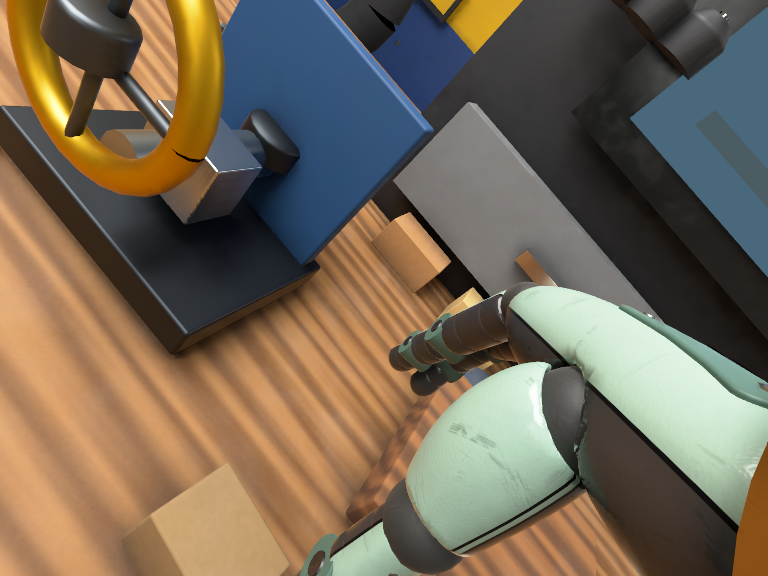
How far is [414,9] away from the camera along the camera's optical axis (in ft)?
10.307

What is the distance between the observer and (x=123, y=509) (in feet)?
0.823

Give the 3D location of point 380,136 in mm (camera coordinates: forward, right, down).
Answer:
(354, -3, -126)

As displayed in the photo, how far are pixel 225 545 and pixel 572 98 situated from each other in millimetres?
601

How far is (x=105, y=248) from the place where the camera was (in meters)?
0.311

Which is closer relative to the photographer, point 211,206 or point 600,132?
point 211,206

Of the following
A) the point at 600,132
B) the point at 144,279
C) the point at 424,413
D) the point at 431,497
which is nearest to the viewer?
the point at 431,497

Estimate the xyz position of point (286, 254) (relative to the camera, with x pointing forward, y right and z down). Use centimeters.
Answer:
(42.9, -9.8, -3.4)

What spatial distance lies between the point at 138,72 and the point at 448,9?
3.084 meters

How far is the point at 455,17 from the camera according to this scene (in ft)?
10.100

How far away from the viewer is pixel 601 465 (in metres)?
0.060

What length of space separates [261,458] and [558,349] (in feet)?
0.982

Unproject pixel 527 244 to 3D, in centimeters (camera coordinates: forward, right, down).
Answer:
(58.6, 19.7, -6.0)

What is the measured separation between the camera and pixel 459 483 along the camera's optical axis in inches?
2.99

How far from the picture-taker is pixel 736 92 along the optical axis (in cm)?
44.1

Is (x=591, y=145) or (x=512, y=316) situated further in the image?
(x=591, y=145)

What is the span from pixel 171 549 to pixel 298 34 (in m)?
0.372

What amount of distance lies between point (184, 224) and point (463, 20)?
336.8 centimetres

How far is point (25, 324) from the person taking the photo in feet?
0.893

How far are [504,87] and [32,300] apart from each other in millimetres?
572

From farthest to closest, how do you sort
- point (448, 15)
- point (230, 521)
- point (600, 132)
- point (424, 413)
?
point (448, 15) → point (600, 132) → point (424, 413) → point (230, 521)

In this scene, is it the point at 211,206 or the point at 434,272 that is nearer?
the point at 211,206

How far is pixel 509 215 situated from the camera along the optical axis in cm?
58.4
